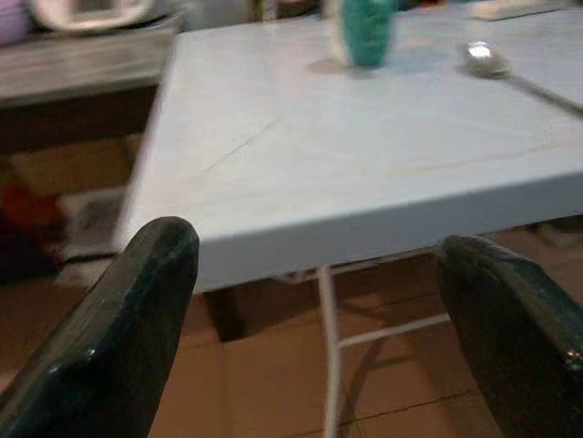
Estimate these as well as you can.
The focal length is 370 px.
depth of point (174, 182): 27.9 cm
measured depth of point (482, 163): 26.9 cm
more remote of point (386, 390) and point (537, 203): point (386, 390)
point (291, 182) depth: 26.6 cm
range to point (141, 172): 29.7 cm
camera depth of point (464, 335): 8.9 cm
